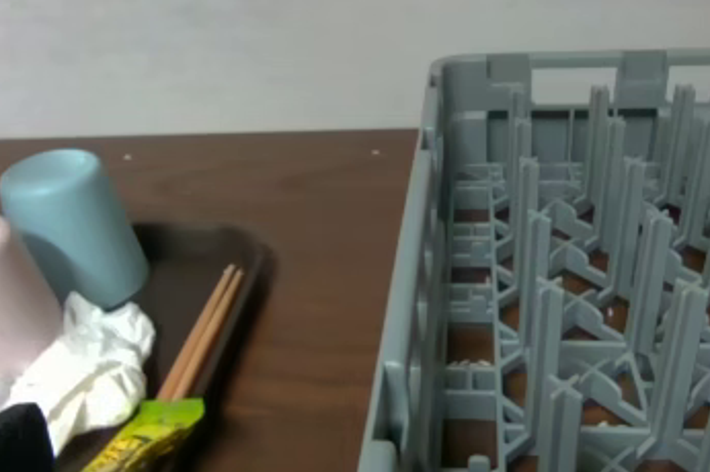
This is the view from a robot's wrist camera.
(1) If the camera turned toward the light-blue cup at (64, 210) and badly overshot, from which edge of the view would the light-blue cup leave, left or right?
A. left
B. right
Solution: B
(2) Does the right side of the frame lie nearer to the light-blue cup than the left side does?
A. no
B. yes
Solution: A
